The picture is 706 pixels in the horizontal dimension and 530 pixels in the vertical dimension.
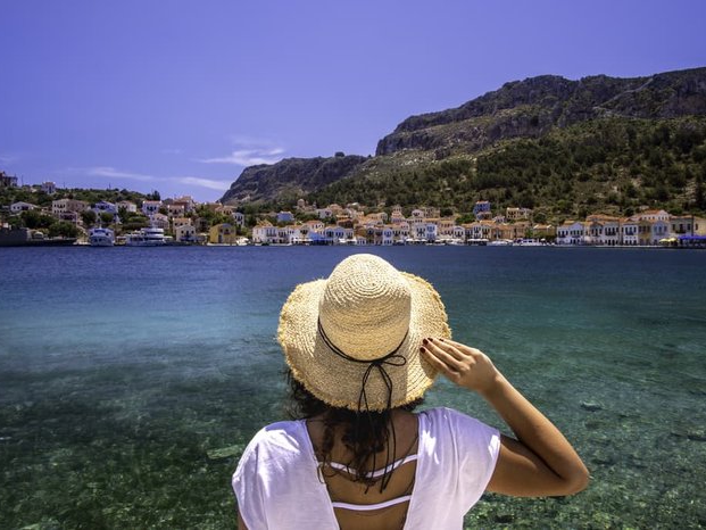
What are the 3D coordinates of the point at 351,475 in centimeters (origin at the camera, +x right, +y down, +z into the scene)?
(0, 51, 128)

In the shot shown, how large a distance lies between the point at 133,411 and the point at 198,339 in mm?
5369

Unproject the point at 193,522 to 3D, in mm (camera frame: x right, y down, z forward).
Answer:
(-1200, 1954, 4064)

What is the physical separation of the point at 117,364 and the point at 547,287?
67.3 ft

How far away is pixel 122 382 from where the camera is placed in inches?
320

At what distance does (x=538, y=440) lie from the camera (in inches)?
49.4

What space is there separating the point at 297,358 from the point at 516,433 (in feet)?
1.94

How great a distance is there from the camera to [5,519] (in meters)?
4.13

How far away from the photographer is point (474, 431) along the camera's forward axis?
4.19 feet

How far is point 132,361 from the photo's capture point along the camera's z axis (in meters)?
9.71

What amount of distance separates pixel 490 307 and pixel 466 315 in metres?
2.13

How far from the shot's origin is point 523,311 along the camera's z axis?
645 inches

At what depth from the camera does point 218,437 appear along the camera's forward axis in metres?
5.79

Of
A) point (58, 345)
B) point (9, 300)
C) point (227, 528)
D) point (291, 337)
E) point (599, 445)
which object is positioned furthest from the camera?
point (9, 300)

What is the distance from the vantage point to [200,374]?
860cm

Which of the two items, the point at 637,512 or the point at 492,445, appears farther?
the point at 637,512

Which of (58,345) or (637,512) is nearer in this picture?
(637,512)

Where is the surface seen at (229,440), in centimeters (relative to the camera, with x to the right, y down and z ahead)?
(-131, 187, 569)

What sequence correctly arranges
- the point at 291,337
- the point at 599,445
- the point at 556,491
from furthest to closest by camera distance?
the point at 599,445 > the point at 291,337 > the point at 556,491

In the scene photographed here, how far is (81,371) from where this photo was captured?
8.88 m

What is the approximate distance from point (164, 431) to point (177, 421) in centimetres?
34

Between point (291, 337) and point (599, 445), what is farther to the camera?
point (599, 445)

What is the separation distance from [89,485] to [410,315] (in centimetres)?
443
